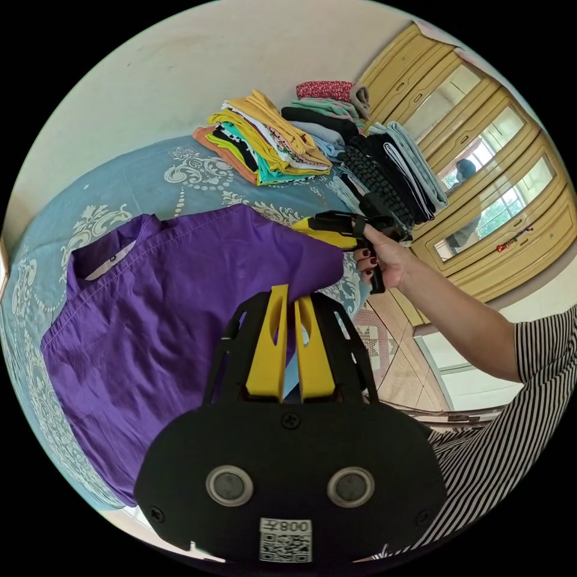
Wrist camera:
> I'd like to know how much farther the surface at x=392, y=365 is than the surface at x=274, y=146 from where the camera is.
80.3 cm
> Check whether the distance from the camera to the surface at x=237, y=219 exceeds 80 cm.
No
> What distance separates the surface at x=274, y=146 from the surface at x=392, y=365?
147.3 cm
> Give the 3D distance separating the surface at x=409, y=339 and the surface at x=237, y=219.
163.7 cm
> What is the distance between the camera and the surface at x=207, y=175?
37.2 cm
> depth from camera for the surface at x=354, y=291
39.0 cm
